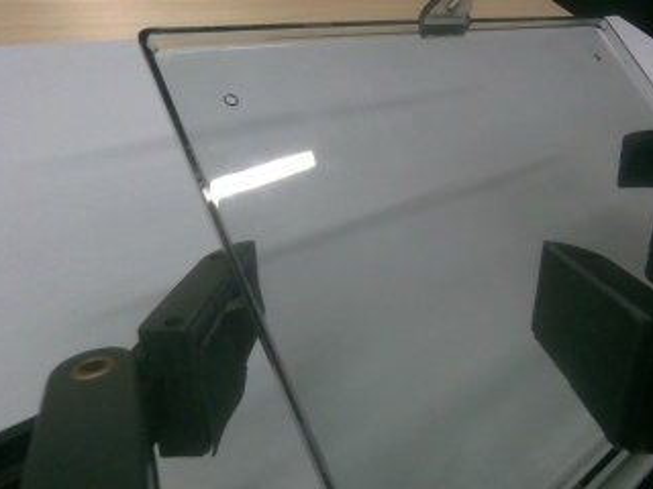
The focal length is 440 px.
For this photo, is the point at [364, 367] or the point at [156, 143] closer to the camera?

The point at [364, 367].

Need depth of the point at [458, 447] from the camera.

About 12 centimeters.

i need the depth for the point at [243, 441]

About 12 centimeters.

